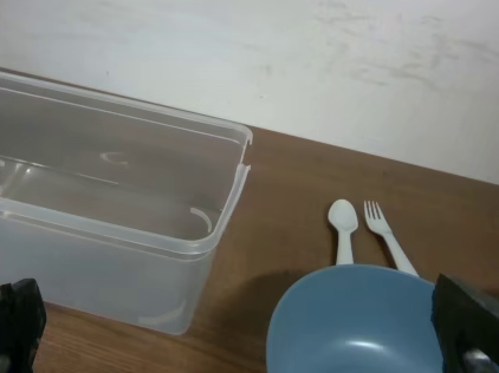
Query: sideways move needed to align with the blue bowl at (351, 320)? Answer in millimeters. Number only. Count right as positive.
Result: +90
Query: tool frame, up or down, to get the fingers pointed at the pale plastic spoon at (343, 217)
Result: down
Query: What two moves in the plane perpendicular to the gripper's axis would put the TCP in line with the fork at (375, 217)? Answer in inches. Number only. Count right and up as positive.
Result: +6.5, -6.8
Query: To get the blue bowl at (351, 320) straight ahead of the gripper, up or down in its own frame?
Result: down
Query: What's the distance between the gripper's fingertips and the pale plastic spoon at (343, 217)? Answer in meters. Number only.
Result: 0.352
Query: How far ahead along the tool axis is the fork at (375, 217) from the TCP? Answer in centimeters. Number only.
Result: 30.1
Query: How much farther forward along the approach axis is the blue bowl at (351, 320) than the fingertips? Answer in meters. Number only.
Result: 0.136
